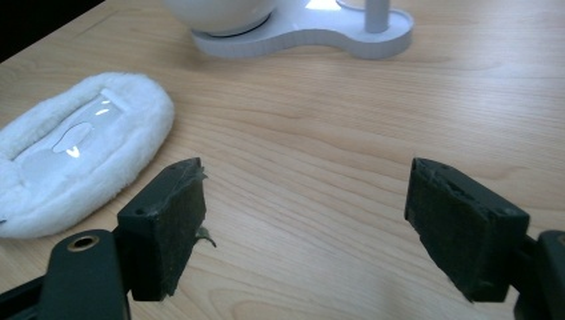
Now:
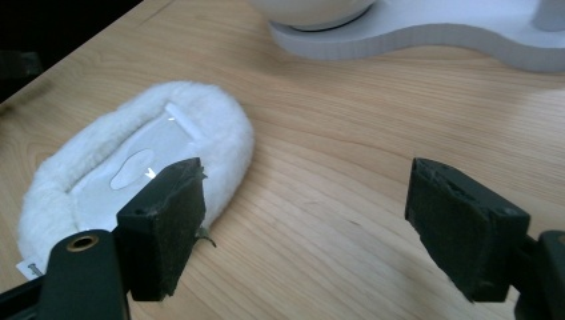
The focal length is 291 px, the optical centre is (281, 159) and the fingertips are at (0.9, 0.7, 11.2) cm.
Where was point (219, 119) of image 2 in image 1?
[145, 96]
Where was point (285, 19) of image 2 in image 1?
[204, 27]
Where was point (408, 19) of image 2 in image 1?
[290, 26]
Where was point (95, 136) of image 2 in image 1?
[37, 115]
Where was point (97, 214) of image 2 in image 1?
[40, 171]
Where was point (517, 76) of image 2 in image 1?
[358, 62]
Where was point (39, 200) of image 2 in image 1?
out of view
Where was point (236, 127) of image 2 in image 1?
[159, 101]
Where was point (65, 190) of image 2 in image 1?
[10, 158]
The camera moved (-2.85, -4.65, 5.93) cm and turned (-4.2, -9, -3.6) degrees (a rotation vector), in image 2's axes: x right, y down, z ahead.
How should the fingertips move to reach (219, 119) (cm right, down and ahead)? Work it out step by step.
Same point in image 1: (145, 96)
Lens distortion: small
Corrected for the turn = (145, 96) rotated by (4.2, 9, 3.6) degrees = (200, 71)
Disparity in y = 71 - 119 = -48 px
Pixels from centre = 71 - 159 = -88 px
Depth = (focal length * move down - pixels from centre * move ahead) / disparity = (291 * (-4.65) - (-88) * 5.93) / (-48) = (-1353.15 - (-521.84)) / (-48) = -831.31 / (-48) = 17.3 cm
Right of the camera = (x - centre x) * depth / focal length = (219 - 281) * 17.3 / 291 = -3.7 cm
Down from the camera = (y - centre y) * depth / focal length = (119 - 159) * 17.3 / 291 = -2.4 cm
From the fingertips = (right, down, depth) - fingertips = (-3.7, -2.4, 17.3) - (0.9, 0.7, 11.2) = (-4.6, -3.1, 6.1) cm
If I closed now, would that point be between the fingertips? no
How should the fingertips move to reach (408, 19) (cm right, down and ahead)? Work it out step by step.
Same point in image 1: (290, 26)
Lens distortion: small
Corrected for the turn = (290, 26) rotated by (4.2, 9, 3.6) degrees = (347, -1)
Disparity in x = 347 - 408 = -61 px
Pixels from centre = 347 - 281 = 66 px
Depth = (focal length * move right - pixels from centre * move ahead) / disparity = (291 * (-2.85) - 66 * 5.93) / (-61) = (-829.35 - 391.38) / (-61) = -1220.73 / (-61) = 20.0 cm
Right of the camera ≈ 8.8 cm
Down from the camera ≈ -9.8 cm
From the fingertips = (right, down, depth) - fingertips = (8.8, -9.8, 20.0) - (0.9, 0.7, 11.2) = (7.9, -10.5, 8.8) cm
If I closed now, would that point be between the fingertips? no
